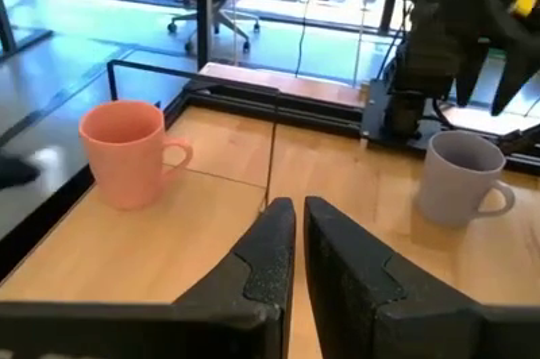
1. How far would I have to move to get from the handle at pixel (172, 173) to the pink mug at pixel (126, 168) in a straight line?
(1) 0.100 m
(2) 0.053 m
1
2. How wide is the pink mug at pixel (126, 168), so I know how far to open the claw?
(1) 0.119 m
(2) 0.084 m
1
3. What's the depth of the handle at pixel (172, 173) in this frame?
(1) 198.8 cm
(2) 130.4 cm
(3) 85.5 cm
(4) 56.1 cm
4
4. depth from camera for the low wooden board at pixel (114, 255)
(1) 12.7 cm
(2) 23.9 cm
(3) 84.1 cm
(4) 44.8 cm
4
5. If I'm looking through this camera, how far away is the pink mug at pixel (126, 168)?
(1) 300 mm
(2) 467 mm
2
